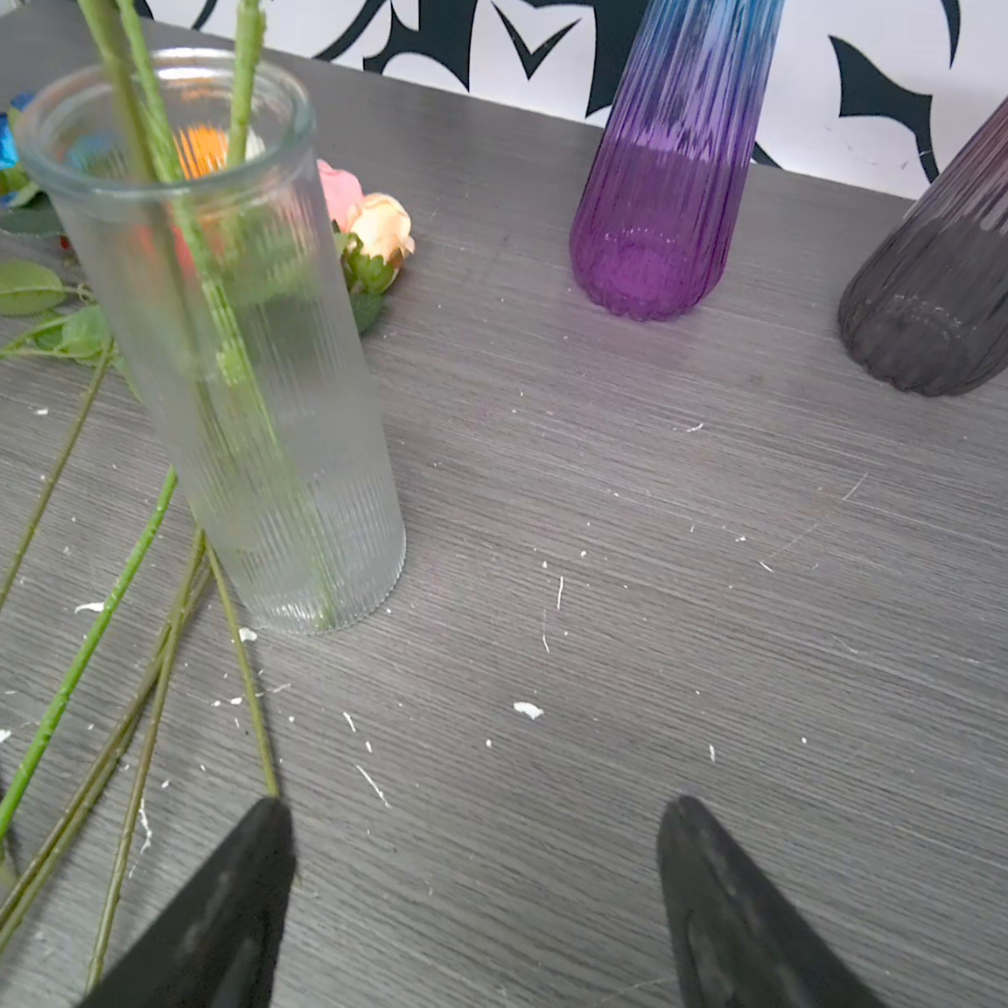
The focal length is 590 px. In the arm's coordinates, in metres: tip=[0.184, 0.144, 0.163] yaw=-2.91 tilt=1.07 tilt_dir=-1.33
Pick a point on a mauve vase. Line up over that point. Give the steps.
Mauve vase: at (947, 302)
Spot straight below the gripper: (482, 883)
Error right in the picture ≈ 0.267 m
Error up in the picture ≈ 0.259 m
Picture right, in the arm's axes = (cos(yaw), sin(yaw)) = (cos(-2.91), sin(-2.91)) = (-0.973, -0.230)
Picture up, in the arm's axes = (-sin(yaw), cos(yaw)) = (0.230, -0.973)
Move = error right * picture right + error up * picture up = 0.267 * (-0.973, -0.230) + 0.259 * (0.230, -0.973) = (-0.200, -0.313) m
Target = tip + move = (0.184, 0.144) + (-0.200, -0.313) = (-0.016, -0.169) m
Distance to move = sqrt((-0.200)^2 + (-0.313)^2) = 0.371 m
Lined up before moving (within 0.02 m)? 0.371 >= 0.02, so no
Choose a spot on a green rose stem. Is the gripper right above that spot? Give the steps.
Green rose stem: at (142, 546)
Spot straight below the gripper: (482, 883)
Error right in the picture ≈ -0.164 m
Error up in the picture ≈ 0.130 m
Picture right, in the arm's axes = (cos(yaw), sin(yaw)) = (cos(-2.91), sin(-2.91)) = (-0.973, -0.230)
Picture up, in the arm's axes = (-sin(yaw), cos(yaw)) = (0.230, -0.973)
Move = error right * picture right + error up * picture up = -0.164 * (-0.973, -0.230) + 0.130 * (0.230, -0.973) = (0.189, -0.089) m
Target = tip + move = (0.184, 0.144) + (0.189, -0.089) = (0.373, 0.055) m
Distance to move = sqrt(0.189^2 + (-0.089)^2) = 0.209 m
Lined up (within 0.02 m)? 0.209 >= 0.02, so no
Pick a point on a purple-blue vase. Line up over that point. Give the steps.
Purple-blue vase: at (667, 178)
Spot straight below the gripper: (482, 883)
Error right in the picture ≈ 0.107 m
Error up in the picture ≈ 0.316 m
Picture right, in the arm's axes = (cos(yaw), sin(yaw)) = (cos(-2.91), sin(-2.91)) = (-0.973, -0.230)
Picture up, in the arm's axes = (-sin(yaw), cos(yaw)) = (0.230, -0.973)
Move = error right * picture right + error up * picture up = 0.107 * (-0.973, -0.230) + 0.316 * (0.230, -0.973) = (-0.031, -0.332) m
Target = tip + move = (0.184, 0.144) + (-0.031, -0.332) = (0.153, -0.188) m
Distance to move = sqrt((-0.031)^2 + (-0.332)^2) = 0.333 m
Lined up before moving (within 0.02 m)? 0.333 >= 0.02, so no
